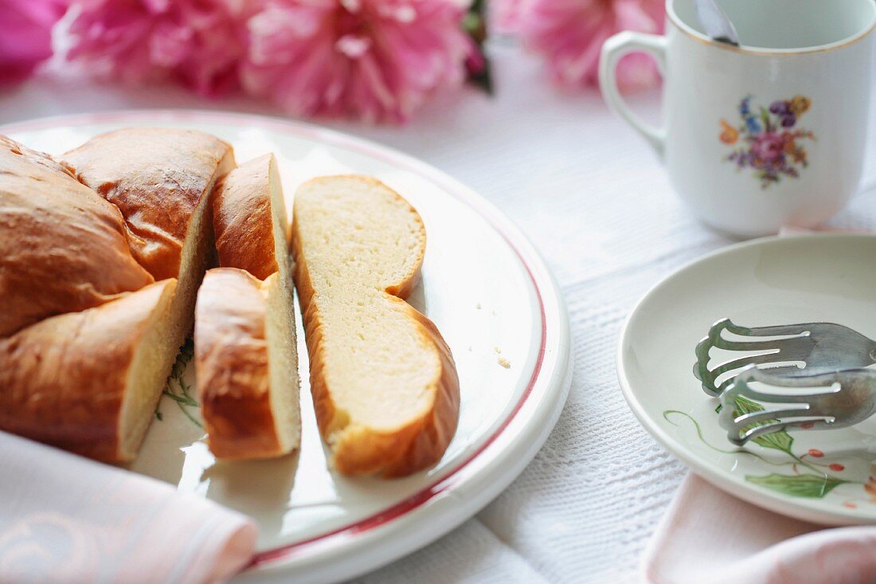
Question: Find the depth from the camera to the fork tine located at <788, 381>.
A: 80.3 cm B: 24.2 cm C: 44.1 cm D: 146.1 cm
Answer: C

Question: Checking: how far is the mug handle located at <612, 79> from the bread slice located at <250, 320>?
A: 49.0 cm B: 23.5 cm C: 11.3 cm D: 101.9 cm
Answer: B

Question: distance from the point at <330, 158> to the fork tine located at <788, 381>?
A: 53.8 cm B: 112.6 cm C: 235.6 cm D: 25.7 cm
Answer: D

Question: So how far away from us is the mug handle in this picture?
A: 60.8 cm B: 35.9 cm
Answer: A

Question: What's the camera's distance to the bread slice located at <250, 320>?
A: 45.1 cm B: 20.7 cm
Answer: A

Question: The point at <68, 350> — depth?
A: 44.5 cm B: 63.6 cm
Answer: A

